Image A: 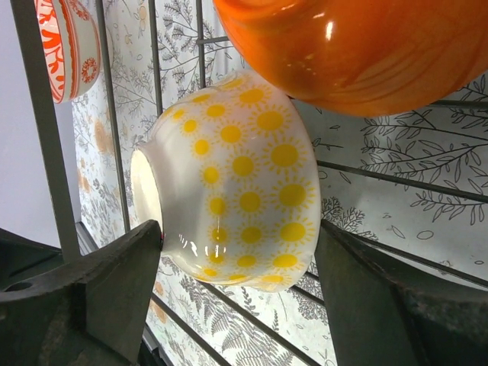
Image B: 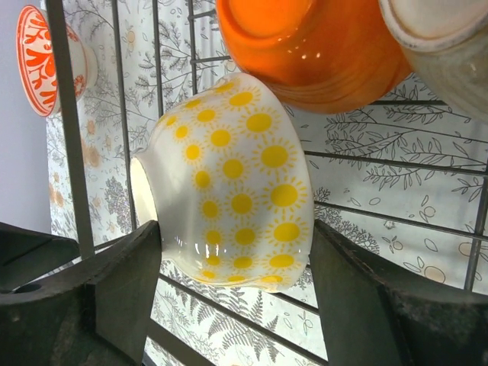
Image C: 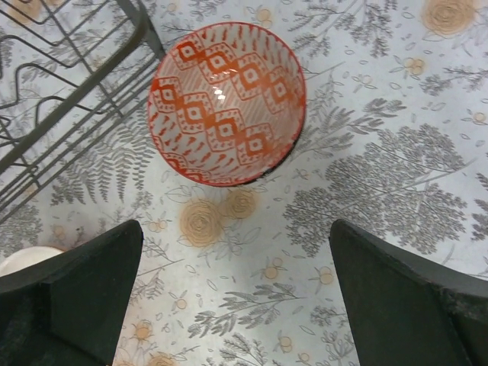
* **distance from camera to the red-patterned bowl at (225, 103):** 28.3 cm
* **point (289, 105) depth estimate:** 25.1 cm
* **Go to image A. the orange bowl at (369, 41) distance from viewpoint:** 8.2 cm
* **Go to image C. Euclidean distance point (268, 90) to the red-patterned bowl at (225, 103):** 3.9 cm
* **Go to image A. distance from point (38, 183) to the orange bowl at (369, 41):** 64.5 cm
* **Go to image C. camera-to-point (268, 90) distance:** 26.8 cm
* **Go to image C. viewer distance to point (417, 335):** 7.8 cm
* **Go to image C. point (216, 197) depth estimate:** 30.6 cm
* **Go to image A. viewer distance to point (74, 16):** 30.7 cm
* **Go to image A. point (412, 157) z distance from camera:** 14.6 cm
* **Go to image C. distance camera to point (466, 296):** 6.3 cm
